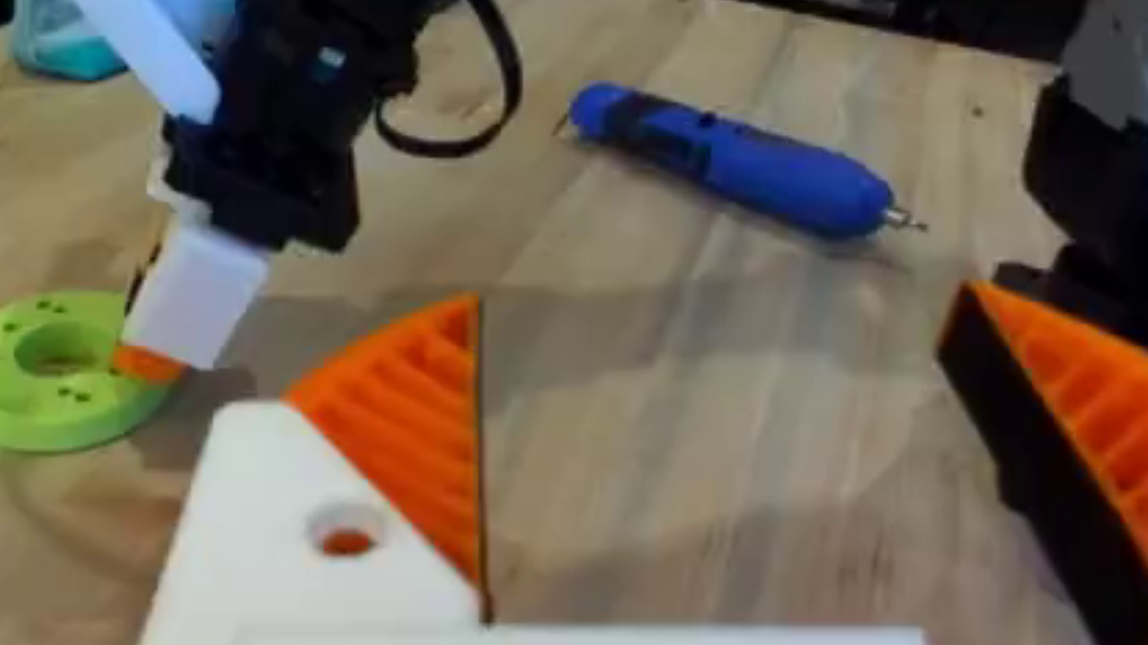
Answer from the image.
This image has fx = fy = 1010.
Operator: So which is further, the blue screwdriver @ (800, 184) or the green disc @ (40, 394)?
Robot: The blue screwdriver.
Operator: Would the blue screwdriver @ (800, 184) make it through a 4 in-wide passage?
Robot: Yes.
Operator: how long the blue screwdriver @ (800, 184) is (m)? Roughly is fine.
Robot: 0.22 m.
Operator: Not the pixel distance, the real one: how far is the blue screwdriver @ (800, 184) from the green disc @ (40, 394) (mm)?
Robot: 410 mm.
